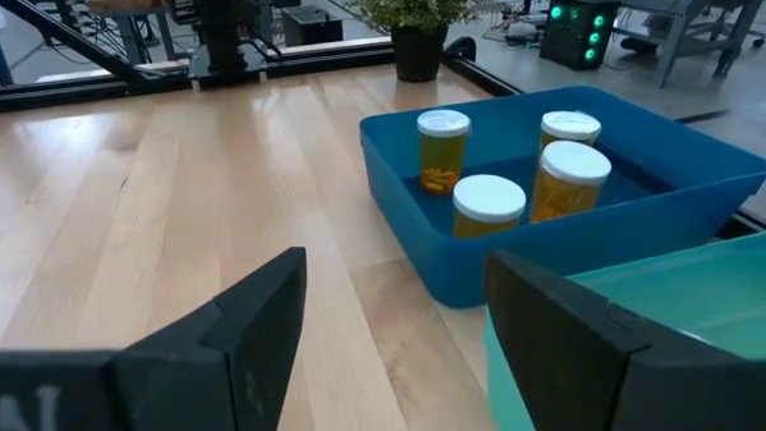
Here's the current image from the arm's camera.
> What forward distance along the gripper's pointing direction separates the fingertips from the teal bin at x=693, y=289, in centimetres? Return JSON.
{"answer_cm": 10.3}
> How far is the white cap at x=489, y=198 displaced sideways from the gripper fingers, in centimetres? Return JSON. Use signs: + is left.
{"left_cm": -7.1}
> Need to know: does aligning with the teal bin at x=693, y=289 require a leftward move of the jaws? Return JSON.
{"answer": false}
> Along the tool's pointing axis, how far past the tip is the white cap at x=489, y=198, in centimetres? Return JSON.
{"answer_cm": 14.4}
